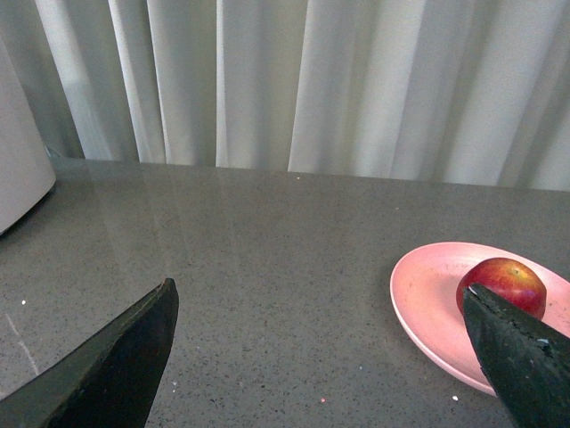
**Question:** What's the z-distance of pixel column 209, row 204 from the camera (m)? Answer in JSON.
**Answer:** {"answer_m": 0.642}

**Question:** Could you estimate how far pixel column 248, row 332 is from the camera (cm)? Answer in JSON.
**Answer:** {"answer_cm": 38.8}

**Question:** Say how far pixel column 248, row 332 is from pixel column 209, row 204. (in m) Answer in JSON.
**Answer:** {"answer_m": 0.310}

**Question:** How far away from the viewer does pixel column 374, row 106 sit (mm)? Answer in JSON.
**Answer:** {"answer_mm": 657}

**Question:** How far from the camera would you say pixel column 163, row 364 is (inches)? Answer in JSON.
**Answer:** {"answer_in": 3.6}

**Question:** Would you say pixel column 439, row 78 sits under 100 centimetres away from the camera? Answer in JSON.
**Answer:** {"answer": true}

